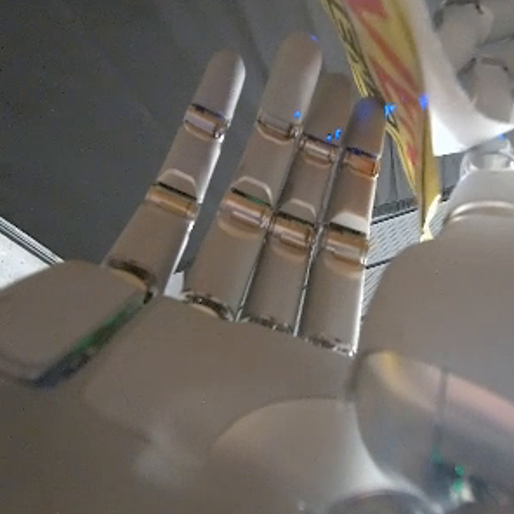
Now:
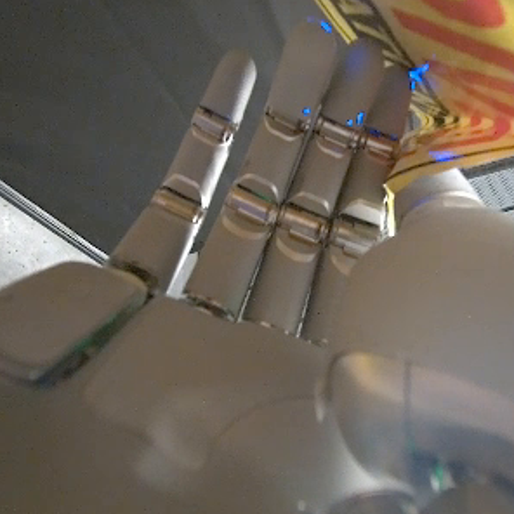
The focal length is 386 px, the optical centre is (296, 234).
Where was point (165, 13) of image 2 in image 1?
[145, 33]
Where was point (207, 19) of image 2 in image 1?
[186, 40]
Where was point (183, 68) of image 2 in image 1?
[163, 88]
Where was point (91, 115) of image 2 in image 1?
[70, 134]
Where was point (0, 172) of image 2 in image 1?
out of view
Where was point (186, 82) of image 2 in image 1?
[166, 101]
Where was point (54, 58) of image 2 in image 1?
[32, 77]
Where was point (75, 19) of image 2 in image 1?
[54, 39]
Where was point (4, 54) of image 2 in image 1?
out of view
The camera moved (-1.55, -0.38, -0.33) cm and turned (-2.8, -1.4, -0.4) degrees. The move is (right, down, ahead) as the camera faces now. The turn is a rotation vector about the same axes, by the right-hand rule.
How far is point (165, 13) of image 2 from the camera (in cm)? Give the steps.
Match in image 1: (145, 33)
Lens distortion: small, but non-square pixels can throw off triangulation
Depth: about 51.9 cm
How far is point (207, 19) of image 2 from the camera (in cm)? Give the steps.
Match in image 1: (186, 40)
Lens distortion: small, but non-square pixels can throw off triangulation
Depth: about 53.2 cm
